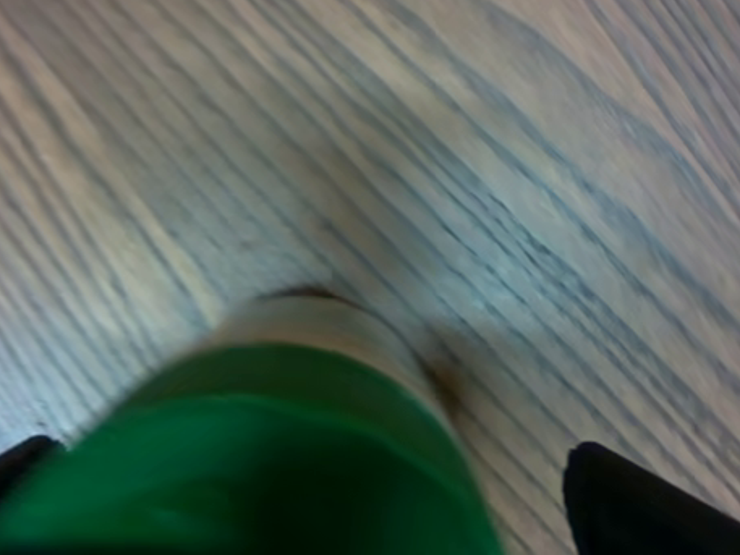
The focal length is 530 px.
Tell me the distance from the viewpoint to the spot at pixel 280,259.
13.8 centimetres
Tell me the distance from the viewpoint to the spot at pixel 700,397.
14.6 centimetres
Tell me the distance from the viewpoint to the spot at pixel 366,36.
13.4 centimetres
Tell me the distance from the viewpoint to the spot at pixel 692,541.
6.7 centimetres
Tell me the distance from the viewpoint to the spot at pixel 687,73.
13.9 centimetres
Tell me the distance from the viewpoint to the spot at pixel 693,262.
14.3 centimetres
